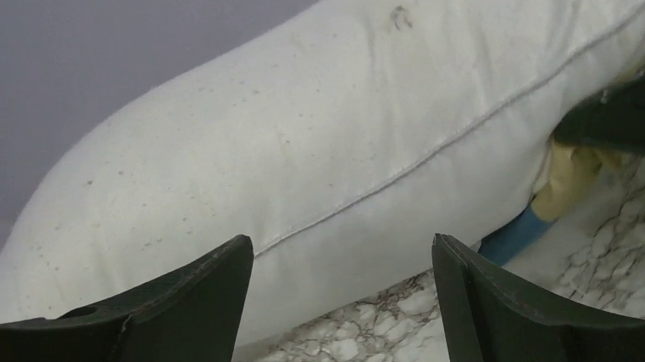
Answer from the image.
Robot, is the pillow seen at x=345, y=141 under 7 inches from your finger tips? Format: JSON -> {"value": true}
